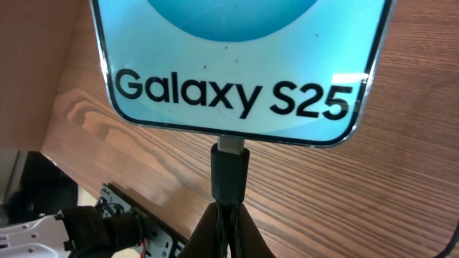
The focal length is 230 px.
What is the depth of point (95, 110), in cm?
61.4
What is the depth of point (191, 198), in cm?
41.7
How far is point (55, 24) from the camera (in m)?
0.684
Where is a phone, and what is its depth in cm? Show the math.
Location: (251, 69)
Edges: (103, 73), (374, 73)
Span in pixels = 374 - 103 = 271 px
Real span ≈ 7.2 cm
Depth = focal length · real span / span in pixels = 230 · 7.2 / 271 = 6.1 cm
